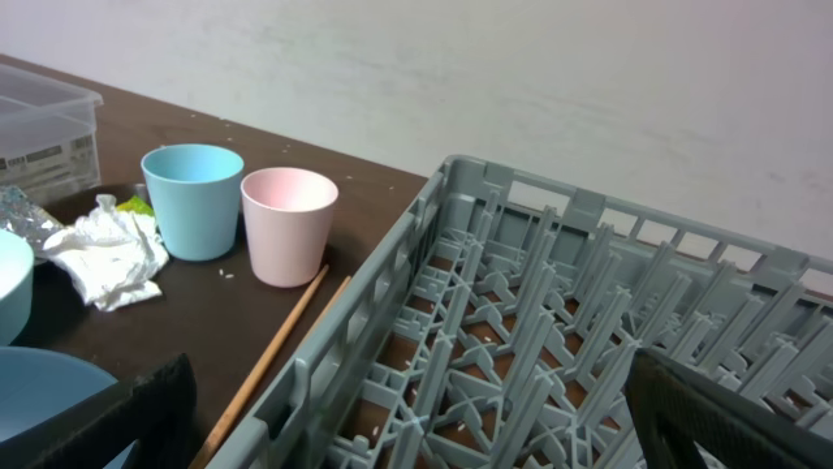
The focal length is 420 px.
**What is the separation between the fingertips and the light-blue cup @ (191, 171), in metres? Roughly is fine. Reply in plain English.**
I estimate 0.35 m.

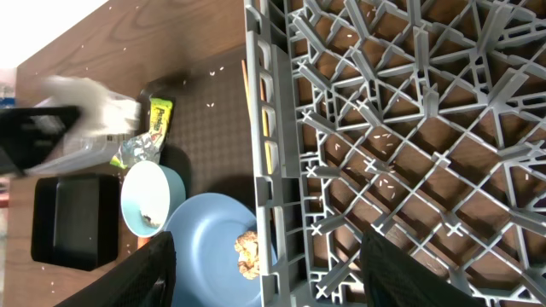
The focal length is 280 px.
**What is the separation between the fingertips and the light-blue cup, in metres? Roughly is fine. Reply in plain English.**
I estimate 0.42 m.

